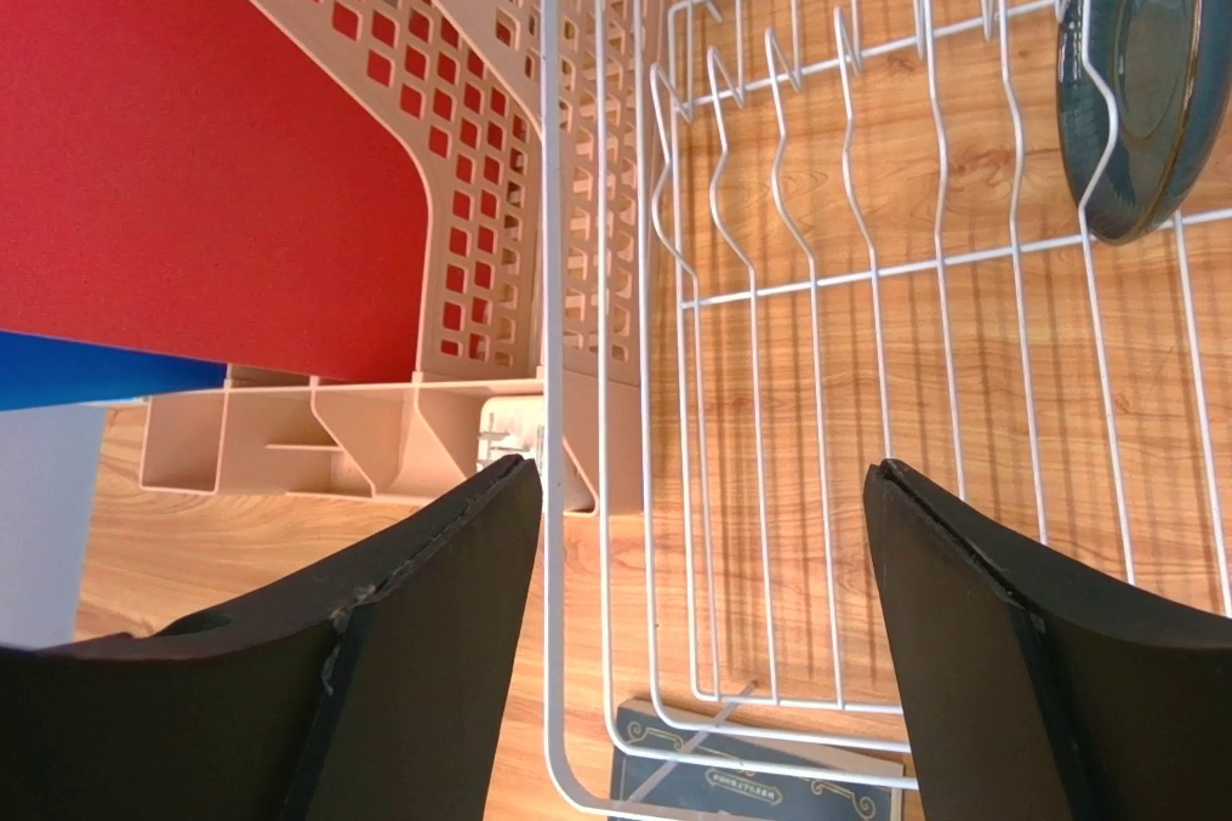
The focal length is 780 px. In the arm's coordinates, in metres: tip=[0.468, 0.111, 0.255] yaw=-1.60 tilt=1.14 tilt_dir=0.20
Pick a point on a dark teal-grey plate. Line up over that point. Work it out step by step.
Dark teal-grey plate: at (1164, 6)
Going straight down, the gripper lands at: (931, 510)
Gap right in the picture ≈ 0.102 m
Gap up in the picture ≈ 0.148 m
Picture right, in the arm's axes = (cos(yaw), sin(yaw)) = (cos(-1.60), sin(-1.60)) = (-0.029, -1.000)
Picture up, in the arm's axes = (-sin(yaw), cos(yaw)) = (1.000, -0.029)
Move = gap right · picture right + gap up · picture up = 0.102 · (-0.029, -1.000) + 0.148 · (1.000, -0.029) = (0.145, -0.106) m
Goal = tip + move = (0.468, 0.111) + (0.145, -0.106) = (0.613, 0.005) m
Length of the move = √(0.145² + (-0.106)²) = 0.180 m
Lined up already (within 0.02 m)? 0.180 ≥ 0.02, so no
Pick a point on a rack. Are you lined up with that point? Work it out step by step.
Rack: at (1186, 398)
Going straight down, the gripper lands at: (931, 510)
Gap right in the picture ≈ 0.105 m
Gap up in the picture ≈ 0.043 m
Picture right, in the arm's axes = (cos(yaw), sin(yaw)) = (cos(-1.60), sin(-1.60)) = (-0.029, -1.000)
Picture up, in the arm's axes = (-sin(yaw), cos(yaw)) = (1.000, -0.029)
Move = gap right · picture right + gap up · picture up = 0.105 · (-0.029, -1.000) + 0.043 · (1.000, -0.029) = (0.040, -0.106) m
Goal = tip + move = (0.468, 0.111) + (0.040, -0.106) = (0.508, 0.005) m
Length of the move = √(0.040² + (-0.106)²) = 0.113 m
Lined up (within 0.02 m)? 0.113 ≥ 0.02, so no
